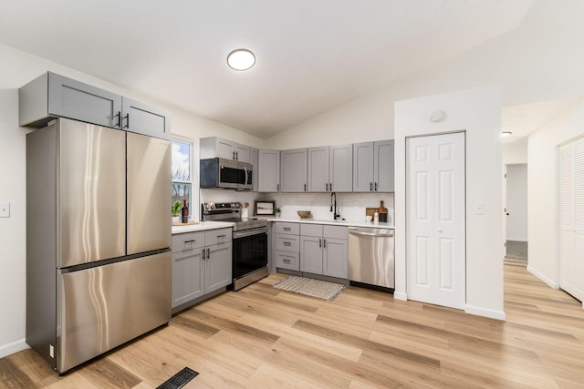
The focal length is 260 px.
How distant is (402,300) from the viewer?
337cm

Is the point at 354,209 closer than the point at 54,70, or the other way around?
the point at 54,70

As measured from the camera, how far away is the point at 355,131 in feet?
15.1

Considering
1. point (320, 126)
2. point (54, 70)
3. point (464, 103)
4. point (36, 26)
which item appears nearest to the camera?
point (36, 26)

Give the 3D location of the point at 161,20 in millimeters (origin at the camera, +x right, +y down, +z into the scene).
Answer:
(-1104, -1480, 2229)

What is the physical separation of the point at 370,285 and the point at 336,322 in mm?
1160

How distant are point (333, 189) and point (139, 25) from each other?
326cm

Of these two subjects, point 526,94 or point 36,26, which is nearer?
point 36,26

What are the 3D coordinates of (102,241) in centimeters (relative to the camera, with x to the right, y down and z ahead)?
(-155, 39, 214)

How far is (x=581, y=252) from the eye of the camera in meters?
3.22

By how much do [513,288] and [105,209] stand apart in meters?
5.17

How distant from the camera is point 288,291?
365 cm

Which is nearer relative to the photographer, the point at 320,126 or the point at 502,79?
the point at 502,79

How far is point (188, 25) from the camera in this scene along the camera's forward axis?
2354 millimetres

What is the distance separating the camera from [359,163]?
13.9 ft

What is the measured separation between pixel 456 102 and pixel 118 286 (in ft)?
13.0

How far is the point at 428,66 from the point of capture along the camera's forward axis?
3.96 m

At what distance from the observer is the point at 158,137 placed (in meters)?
2.64

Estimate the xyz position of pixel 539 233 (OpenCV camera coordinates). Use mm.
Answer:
(3998, 633, 4234)

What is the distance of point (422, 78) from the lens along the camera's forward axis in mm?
4055

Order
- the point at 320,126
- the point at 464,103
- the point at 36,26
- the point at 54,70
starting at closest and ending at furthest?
the point at 36,26 → the point at 54,70 → the point at 464,103 → the point at 320,126

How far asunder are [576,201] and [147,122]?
16.9 ft

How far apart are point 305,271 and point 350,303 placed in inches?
44.0
